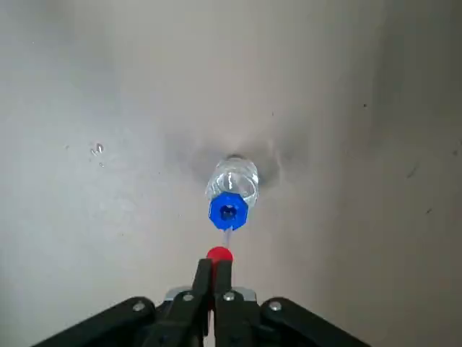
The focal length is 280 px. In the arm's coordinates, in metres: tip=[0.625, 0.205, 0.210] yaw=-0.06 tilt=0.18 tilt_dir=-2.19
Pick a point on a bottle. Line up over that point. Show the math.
Bottle: pixel (232, 191)
Going straight down, the gripper lands at: (233, 207)
Offset right in the picture ≈ -0.003 m
Offset up in the picture ≈ 0.010 m
Picture right, in the arm's axes = (cos(yaw), sin(yaw)) = (cos(-0.06), sin(-0.06)) = (0.998, -0.060)
Picture up, in the arm's axes = (-sin(yaw), cos(yaw)) = (0.060, 0.998)
Move = offset right * picture right + offset up * picture up = -0.003 * (0.998, -0.060) + 0.010 * (0.060, 0.998) = (-0.002, 0.010) m
Target = tip + move = (0.625, 0.205) + (-0.002, 0.010) = (0.623, 0.215) m
Distance to move = sqrt((-0.002)^2 + 0.010^2) = 0.010 m
Lined up already (within 0.02 m)? 0.010 < 0.02, so yes
